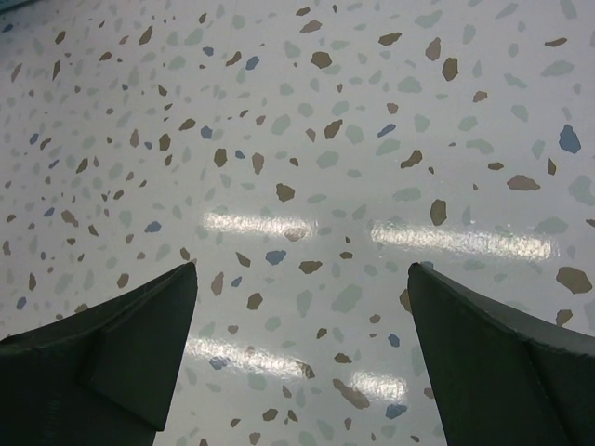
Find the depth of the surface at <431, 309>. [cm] Estimated at 12.3cm.
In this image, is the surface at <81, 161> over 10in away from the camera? Yes
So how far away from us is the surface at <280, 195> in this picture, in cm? Somewhere near 32.1cm.
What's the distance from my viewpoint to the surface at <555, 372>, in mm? The surface at <555, 372> sits about 62mm away.
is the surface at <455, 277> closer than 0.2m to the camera No
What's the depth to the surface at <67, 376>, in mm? That's 69mm.
